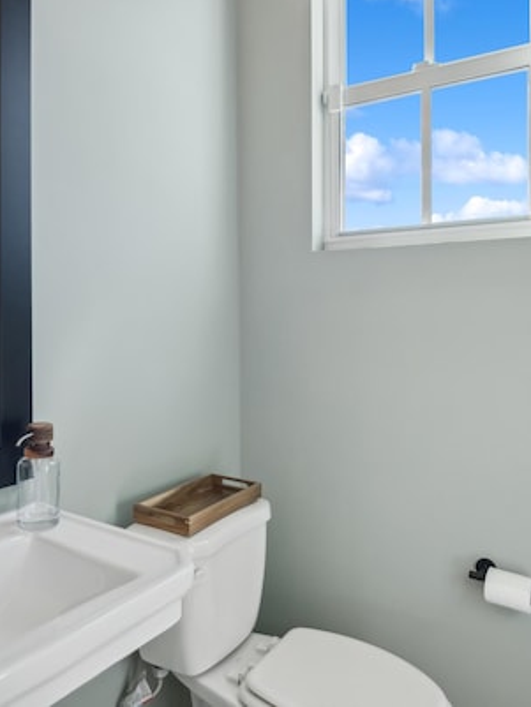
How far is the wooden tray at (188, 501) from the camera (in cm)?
147.8
